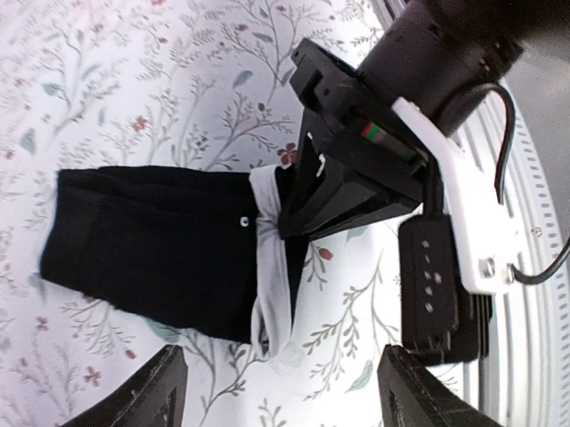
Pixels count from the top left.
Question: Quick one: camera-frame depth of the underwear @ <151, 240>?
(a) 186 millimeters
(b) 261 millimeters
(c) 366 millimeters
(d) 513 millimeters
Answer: (a) 186 millimeters

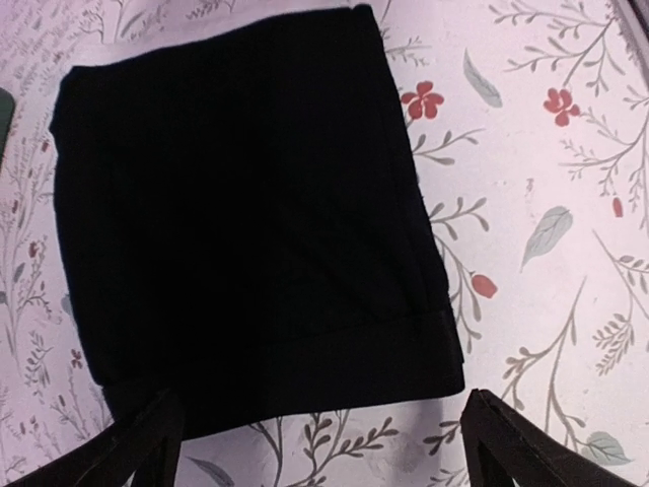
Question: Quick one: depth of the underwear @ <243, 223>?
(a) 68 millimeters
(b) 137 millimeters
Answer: (b) 137 millimeters

